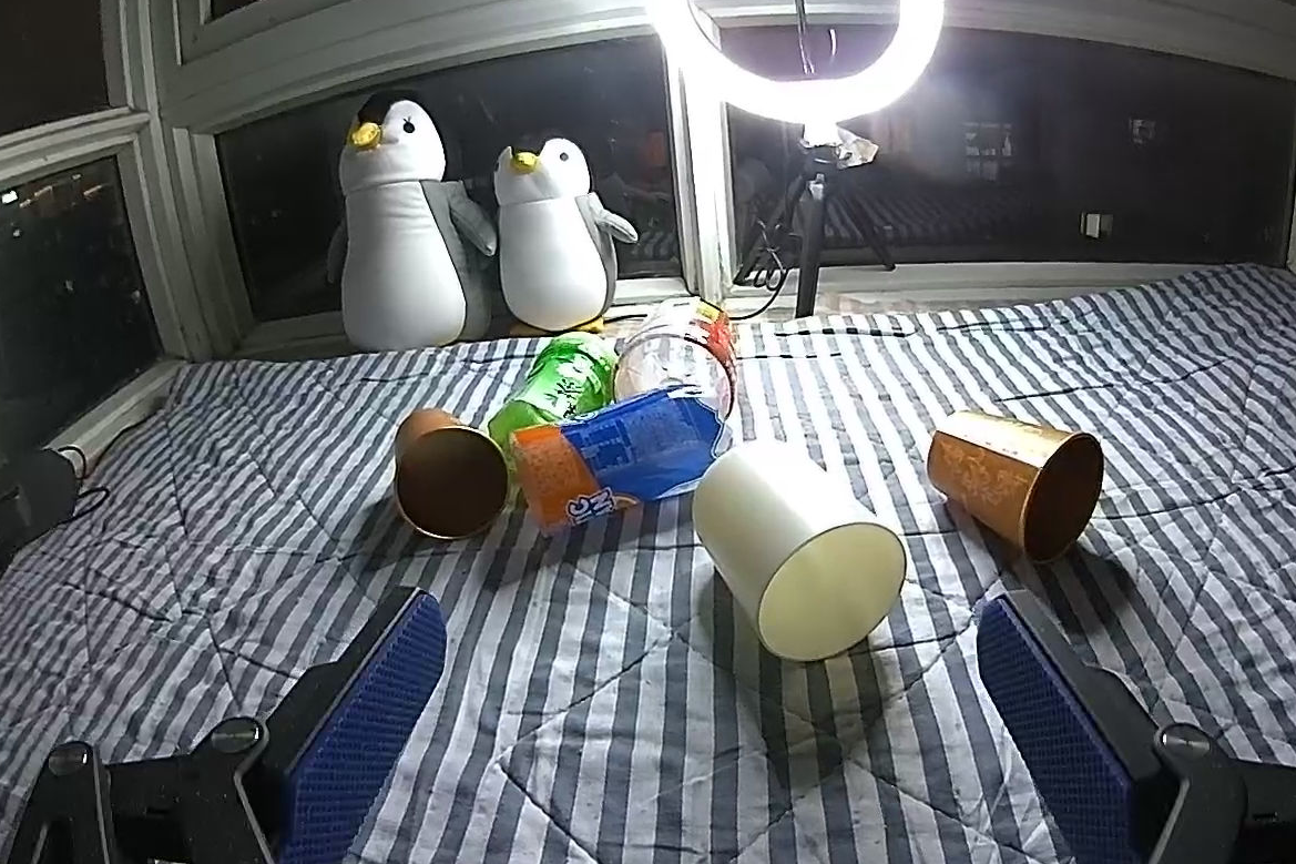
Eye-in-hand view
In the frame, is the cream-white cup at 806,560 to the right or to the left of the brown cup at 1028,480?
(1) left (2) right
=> 1
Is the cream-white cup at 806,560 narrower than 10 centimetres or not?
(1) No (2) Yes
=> 2
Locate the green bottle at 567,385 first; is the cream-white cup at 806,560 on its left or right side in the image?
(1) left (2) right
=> 2
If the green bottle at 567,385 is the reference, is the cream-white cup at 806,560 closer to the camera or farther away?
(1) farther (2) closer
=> 2
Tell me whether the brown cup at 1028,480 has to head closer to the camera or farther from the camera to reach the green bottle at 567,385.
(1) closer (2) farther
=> 2
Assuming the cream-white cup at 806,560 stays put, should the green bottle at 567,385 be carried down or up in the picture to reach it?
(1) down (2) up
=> 1
